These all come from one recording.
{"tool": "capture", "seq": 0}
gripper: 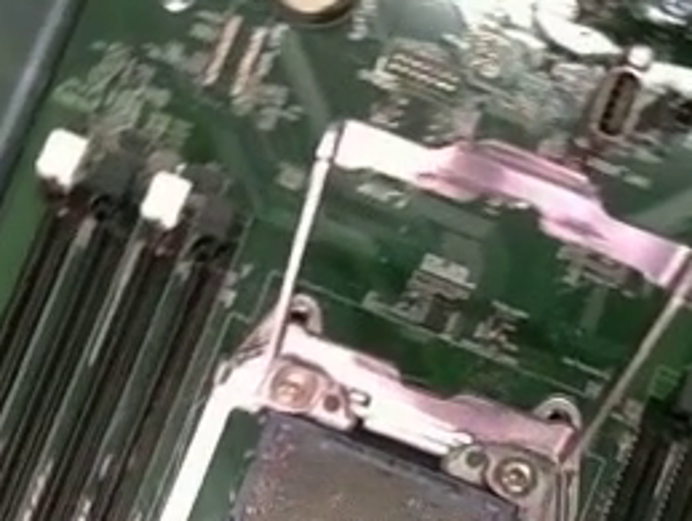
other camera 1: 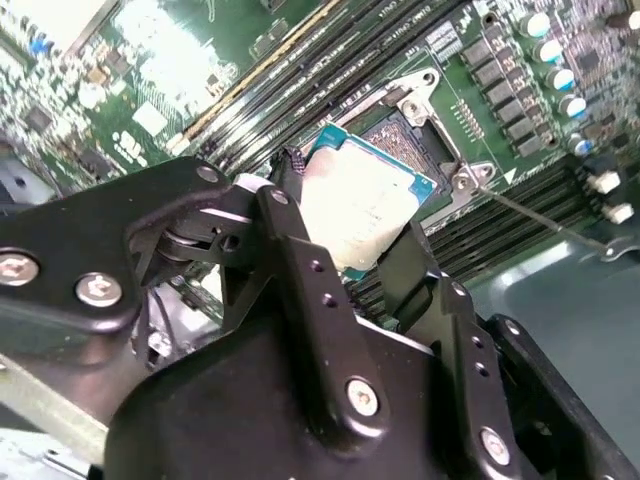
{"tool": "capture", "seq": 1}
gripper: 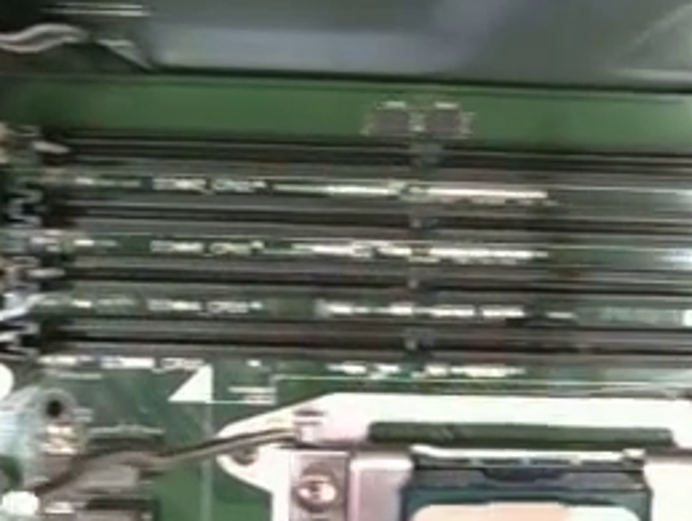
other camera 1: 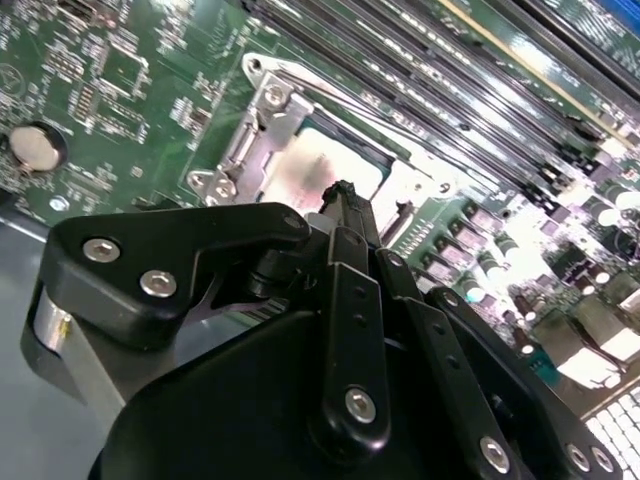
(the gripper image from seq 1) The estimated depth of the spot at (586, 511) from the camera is eighteen centimetres.
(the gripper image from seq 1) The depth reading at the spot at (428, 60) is seventeen centimetres.
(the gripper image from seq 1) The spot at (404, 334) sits eighteen centimetres from the camera.
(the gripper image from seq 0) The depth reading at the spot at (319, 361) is twenty centimetres.
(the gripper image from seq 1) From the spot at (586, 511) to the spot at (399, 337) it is four centimetres.
